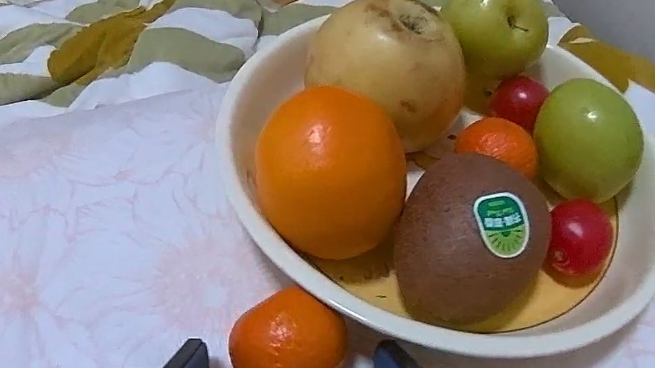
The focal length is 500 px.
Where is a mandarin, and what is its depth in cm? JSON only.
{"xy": [328, 150], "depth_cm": 15.4}
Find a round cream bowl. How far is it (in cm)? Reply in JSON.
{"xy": [272, 77], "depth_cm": 22.5}
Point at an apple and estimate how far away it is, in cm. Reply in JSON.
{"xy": [391, 50], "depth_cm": 18.0}
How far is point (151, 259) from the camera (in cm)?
19.7
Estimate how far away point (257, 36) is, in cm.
64.1
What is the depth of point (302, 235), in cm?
16.2
